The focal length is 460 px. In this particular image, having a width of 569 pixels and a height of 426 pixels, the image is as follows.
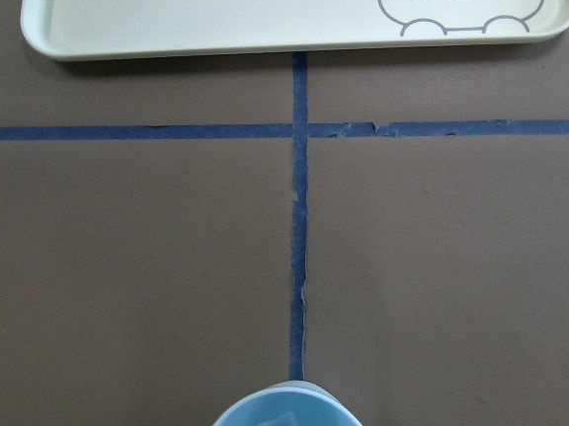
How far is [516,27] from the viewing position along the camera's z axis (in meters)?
0.302

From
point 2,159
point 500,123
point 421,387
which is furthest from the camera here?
point 2,159

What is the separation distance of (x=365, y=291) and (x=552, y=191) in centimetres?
13.3

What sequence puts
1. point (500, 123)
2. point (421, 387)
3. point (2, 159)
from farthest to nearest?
point (2, 159)
point (500, 123)
point (421, 387)

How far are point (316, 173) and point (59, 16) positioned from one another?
0.219 meters

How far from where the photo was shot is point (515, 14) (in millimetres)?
303

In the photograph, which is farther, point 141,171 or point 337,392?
point 141,171

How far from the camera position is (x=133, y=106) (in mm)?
313

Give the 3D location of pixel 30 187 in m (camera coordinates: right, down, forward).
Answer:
(-0.169, -0.017, 0.307)

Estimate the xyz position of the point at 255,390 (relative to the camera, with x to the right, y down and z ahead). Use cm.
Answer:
(-1.7, 10.5, 27.2)

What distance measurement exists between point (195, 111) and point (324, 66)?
3.66 inches

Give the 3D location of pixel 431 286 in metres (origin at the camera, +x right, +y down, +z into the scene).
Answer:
(0.089, 0.045, 0.275)

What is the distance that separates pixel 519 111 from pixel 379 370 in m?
0.186

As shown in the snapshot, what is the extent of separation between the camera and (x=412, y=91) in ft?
0.984

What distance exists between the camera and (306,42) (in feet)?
0.985

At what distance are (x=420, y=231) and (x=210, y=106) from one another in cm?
16.0

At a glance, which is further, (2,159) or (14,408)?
(2,159)

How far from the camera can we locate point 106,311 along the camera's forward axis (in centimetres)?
28.8

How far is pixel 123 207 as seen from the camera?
0.300 m

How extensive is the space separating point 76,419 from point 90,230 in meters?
0.114

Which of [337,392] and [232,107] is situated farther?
[232,107]

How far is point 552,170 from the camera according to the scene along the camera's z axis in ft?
0.929

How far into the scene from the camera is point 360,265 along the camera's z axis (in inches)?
11.06
